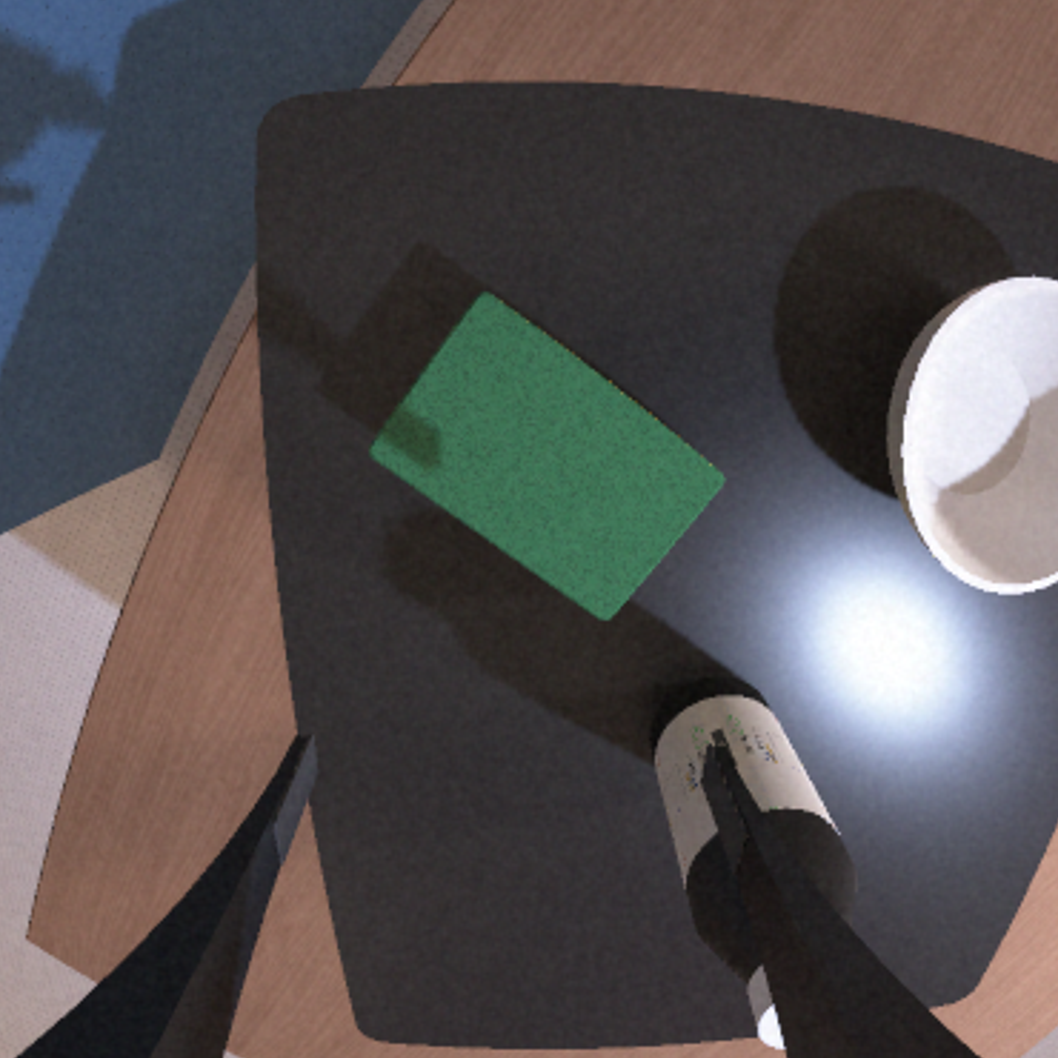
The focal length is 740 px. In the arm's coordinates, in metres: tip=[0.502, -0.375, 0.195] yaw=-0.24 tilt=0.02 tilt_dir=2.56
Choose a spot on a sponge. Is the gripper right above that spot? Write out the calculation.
Sponge: at (544, 458)
Going straight down, the gripper lands at: (518, 574)
Offset right in the image ≈ 0.006 m
Offset up in the image ≈ 0.046 m
Image right, in the arm's axes = (cos(yaw), sin(yaw)) = (cos(-0.24), sin(-0.24)) = (0.971, -0.238)
Image up, in the arm's axes = (-sin(yaw), cos(yaw)) = (0.238, 0.971)
Move = offset right × image right + offset up × image up = 0.006 × (0.971, -0.238) + 0.046 × (0.238, 0.971) = (0.017, 0.043) m
Target = tip + move = (0.502, -0.375) + (0.017, 0.043) = (0.519, -0.332) m
Length of the move = √(0.017² + 0.043²) = 0.046 m
Lined up (within 0.02 m)? 0.046 ≥ 0.02, so no
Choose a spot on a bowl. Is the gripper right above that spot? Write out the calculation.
Bowl: at (1016, 433)
Going straight down, the gripper lands at: (518, 574)
Offset right in the image ≈ 0.184 m
Offset up in the image ≈ 0.065 m
Image right, in the arm's axes = (cos(yaw), sin(yaw)) = (cos(-0.24), sin(-0.24)) = (0.971, -0.238)
Image up, in the arm's axes = (-sin(yaw), cos(yaw)) = (0.238, 0.971)
Move = offset right × image right + offset up × image up = 0.184 × (0.971, -0.238) + 0.065 × (0.238, 0.971) = (0.194, 0.019) m
Target = tip + move = (0.502, -0.375) + (0.194, 0.019) = (0.696, -0.356) m
Length of the move = √(0.194² + 0.019²) = 0.195 m
Lined up (within 0.02 m)? 0.195 ≥ 0.02, so no
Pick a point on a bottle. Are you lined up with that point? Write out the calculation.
Bottle: at (779, 793)
Going straight down, the gripper lands at: (518, 574)
Offset right in the image ≈ 0.077 m
Offset up in the image ≈ -0.038 m
Image right, in the arm's axes = (cos(yaw), sin(yaw)) = (cos(-0.24), sin(-0.24)) = (0.971, -0.238)
Image up, in the arm's axes = (-sin(yaw), cos(yaw)) = (0.238, 0.971)
Move = offset right × image right + offset up × image up = 0.077 × (0.971, -0.238) + (-0.038) × (0.238, 0.971) = (0.066, -0.055) m
Target = tip + move = (0.502, -0.375) + (0.066, -0.055) = (0.568, -0.430) m
Length of the move = √(0.066² + (-0.055)²) = 0.086 m
Lined up (within 0.02 m)? 0.086 ≥ 0.02, so no
